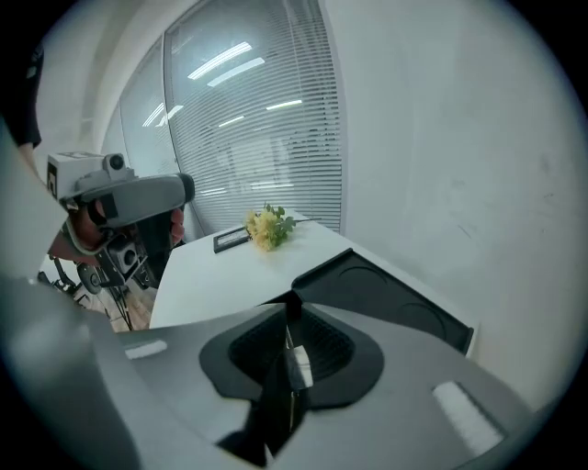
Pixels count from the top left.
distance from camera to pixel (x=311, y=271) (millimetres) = 222
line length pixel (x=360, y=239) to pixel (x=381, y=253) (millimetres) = 139
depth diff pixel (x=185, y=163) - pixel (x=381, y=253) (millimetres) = 197
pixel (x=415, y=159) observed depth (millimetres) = 357
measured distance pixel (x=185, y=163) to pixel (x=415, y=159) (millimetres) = 1294
